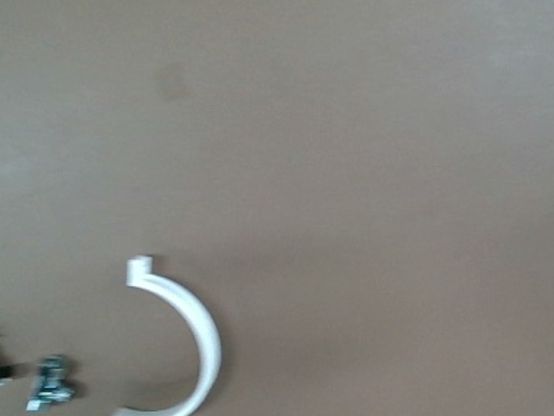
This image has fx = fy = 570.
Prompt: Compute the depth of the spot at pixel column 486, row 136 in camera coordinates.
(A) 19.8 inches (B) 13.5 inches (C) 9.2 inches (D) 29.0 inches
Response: (A)

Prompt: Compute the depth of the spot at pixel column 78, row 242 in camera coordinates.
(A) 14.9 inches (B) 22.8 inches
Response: (B)

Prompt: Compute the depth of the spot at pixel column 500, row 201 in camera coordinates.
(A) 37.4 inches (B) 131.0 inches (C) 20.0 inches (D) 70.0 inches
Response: (C)

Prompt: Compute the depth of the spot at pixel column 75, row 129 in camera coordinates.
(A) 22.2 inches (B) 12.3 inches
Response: (A)

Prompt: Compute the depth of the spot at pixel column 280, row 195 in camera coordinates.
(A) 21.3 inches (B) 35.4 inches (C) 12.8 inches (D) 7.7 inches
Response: (A)

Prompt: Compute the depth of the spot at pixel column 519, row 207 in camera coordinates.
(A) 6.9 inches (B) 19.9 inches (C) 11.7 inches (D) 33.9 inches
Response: (B)

